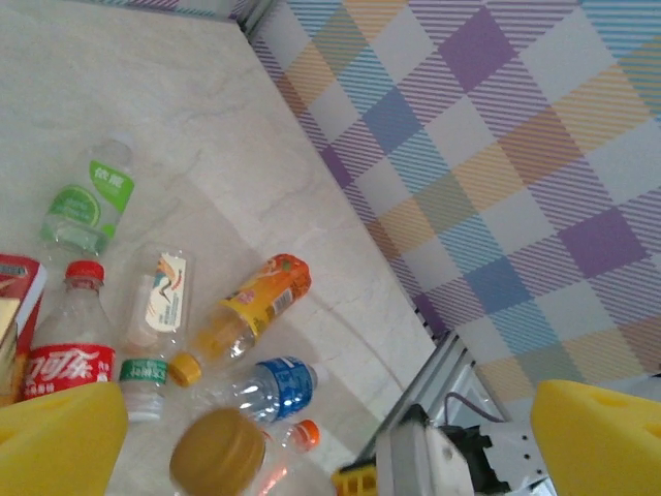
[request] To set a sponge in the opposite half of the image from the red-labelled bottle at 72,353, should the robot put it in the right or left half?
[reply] Right
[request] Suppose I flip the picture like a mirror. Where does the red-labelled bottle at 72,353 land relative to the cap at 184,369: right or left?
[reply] Right
